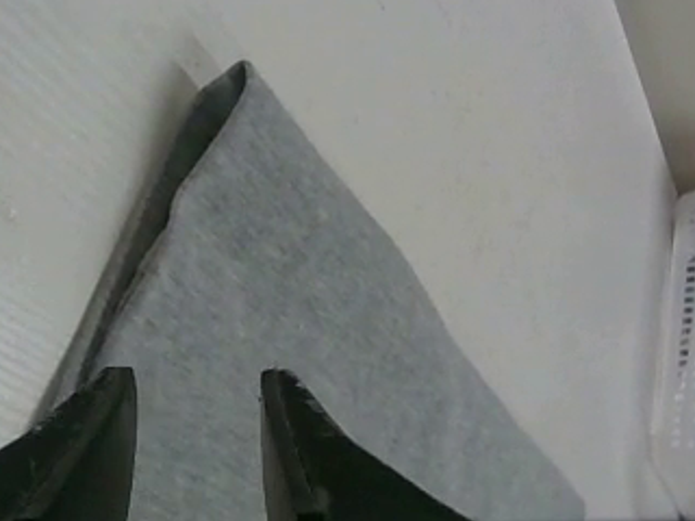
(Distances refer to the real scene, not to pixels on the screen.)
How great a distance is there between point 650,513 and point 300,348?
578 mm

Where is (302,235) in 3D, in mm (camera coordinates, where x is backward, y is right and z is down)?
(-267, -15, -8)

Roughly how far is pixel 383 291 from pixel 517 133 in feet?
0.716

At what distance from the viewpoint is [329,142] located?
1.028ft

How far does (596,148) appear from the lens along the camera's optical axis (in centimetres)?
63.3

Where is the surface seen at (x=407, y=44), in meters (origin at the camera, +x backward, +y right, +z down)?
(-0.371, 0.024, -0.092)

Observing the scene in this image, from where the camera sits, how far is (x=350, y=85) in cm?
32.8

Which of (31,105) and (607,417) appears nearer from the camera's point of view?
(31,105)

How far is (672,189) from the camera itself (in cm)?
87.0

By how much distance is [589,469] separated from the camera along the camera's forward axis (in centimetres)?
59.8

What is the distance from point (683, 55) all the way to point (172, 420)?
663 mm

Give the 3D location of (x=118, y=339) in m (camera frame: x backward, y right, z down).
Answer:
(-0.214, -0.060, 0.021)

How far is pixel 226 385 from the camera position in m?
0.254

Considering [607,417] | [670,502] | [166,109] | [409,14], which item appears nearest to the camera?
[166,109]

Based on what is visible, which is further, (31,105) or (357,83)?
(357,83)

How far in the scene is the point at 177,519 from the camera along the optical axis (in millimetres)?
236

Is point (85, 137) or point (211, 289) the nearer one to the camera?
point (85, 137)

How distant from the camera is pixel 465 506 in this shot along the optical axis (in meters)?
0.371

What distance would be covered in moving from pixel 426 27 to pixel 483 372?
169 mm

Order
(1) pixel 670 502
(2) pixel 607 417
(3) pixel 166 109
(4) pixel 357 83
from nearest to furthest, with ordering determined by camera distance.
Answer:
(3) pixel 166 109 < (4) pixel 357 83 < (2) pixel 607 417 < (1) pixel 670 502

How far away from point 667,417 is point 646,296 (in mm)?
107

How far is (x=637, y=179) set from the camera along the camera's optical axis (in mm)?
740

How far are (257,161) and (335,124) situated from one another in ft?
0.257
